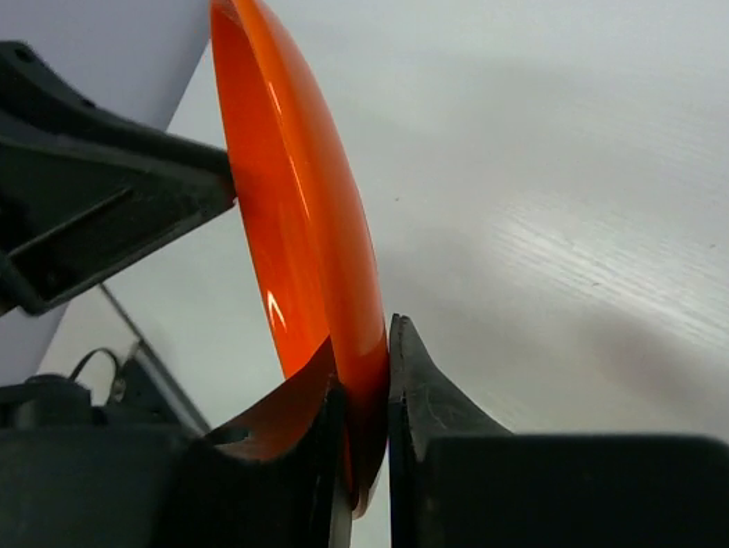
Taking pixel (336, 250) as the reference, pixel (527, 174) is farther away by 253 mm.
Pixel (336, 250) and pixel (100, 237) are 121 mm apart.
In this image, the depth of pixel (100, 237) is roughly 187 mm.
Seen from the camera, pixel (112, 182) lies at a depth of 180 mm.
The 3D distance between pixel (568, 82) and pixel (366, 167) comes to 170 mm.
